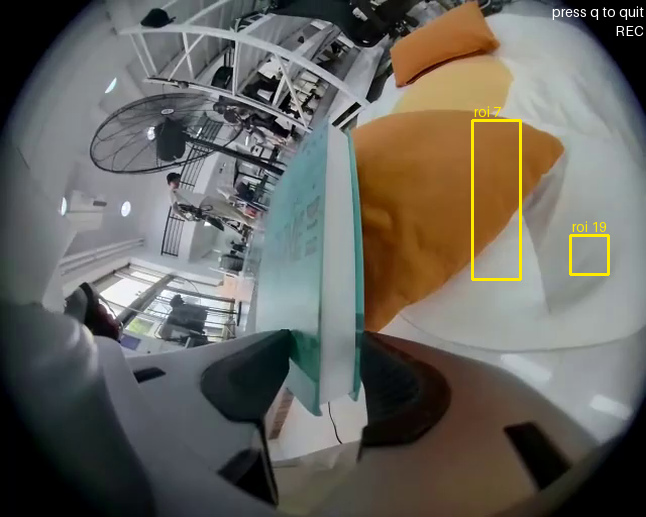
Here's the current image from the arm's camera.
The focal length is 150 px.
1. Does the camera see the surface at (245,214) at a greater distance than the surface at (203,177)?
Nope
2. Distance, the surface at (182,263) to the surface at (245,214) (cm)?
535cm
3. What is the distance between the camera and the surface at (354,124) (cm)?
104cm
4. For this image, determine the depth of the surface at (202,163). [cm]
470cm
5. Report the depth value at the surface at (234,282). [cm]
455cm
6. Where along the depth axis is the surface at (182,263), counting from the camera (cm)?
497cm
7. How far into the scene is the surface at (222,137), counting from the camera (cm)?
472cm
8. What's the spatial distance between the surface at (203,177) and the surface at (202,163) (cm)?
63cm
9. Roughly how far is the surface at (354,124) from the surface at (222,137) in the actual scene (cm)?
706cm
